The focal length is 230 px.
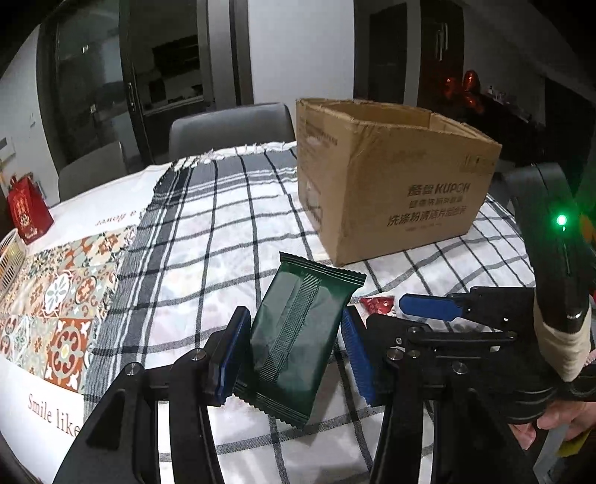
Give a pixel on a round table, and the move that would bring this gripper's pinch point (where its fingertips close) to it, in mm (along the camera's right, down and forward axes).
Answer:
(224, 209), offset (-110, -103, 209)

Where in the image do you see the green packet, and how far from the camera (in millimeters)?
(298, 335), 114 millimeters

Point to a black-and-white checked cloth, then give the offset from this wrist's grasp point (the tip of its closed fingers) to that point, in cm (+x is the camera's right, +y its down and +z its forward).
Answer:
[231,238], offset (-8.2, -5.3, 15.7)

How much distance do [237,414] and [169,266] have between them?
0.193 m

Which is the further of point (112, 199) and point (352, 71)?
point (352, 71)

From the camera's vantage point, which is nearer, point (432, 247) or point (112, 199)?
point (432, 247)

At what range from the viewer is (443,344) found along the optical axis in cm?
9.3

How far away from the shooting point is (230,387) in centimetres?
7.6

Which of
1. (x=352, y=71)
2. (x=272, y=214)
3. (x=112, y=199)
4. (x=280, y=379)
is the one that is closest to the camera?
(x=280, y=379)

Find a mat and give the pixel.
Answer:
(56,298)

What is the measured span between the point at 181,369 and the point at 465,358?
0.396ft

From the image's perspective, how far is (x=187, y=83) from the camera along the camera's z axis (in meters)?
2.429

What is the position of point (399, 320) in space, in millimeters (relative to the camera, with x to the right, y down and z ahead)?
(69, 45, 136)

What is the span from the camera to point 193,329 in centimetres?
19.5

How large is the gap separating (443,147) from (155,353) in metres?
0.332

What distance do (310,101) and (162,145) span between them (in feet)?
11.324

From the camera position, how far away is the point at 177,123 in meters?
0.538

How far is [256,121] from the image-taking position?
0.576 meters

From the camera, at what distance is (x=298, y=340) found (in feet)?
0.370

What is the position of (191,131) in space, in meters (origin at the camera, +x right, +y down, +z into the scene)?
(-0.304, -0.354, 0.552)

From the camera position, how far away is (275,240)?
28.2 cm
